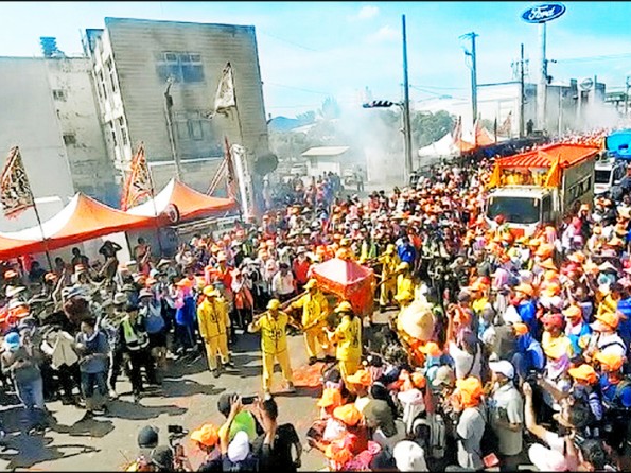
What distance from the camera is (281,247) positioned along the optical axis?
29.1 feet

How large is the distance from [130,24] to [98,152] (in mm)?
8626

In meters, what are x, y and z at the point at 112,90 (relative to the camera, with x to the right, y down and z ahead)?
(-6.85, -4.96, 18.38)

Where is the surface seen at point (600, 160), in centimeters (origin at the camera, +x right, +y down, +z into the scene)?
(958, -255, 1693)

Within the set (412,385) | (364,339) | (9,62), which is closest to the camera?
(412,385)

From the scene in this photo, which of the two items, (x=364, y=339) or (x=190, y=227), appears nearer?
(x=364, y=339)

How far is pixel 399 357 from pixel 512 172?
22.4 ft

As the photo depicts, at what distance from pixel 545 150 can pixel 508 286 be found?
23.4 ft

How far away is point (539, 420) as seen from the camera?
14.4 ft

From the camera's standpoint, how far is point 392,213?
10.8m

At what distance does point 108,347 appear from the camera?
6.06m

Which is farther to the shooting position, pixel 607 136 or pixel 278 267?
pixel 607 136

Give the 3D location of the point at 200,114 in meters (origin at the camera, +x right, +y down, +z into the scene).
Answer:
(-3.64, -3.92, 17.09)

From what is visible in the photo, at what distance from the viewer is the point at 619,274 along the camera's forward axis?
20.0ft

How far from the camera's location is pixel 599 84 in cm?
2757

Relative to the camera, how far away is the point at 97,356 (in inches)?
230

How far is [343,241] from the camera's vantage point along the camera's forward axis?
8295 millimetres

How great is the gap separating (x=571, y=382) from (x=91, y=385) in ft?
16.1

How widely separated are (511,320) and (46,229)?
314 inches

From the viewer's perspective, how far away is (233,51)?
16.0 m

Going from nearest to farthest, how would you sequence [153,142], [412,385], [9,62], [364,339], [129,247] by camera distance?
[412,385], [9,62], [364,339], [129,247], [153,142]

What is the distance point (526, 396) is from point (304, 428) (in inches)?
99.1

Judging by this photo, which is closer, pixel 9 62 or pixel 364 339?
pixel 9 62
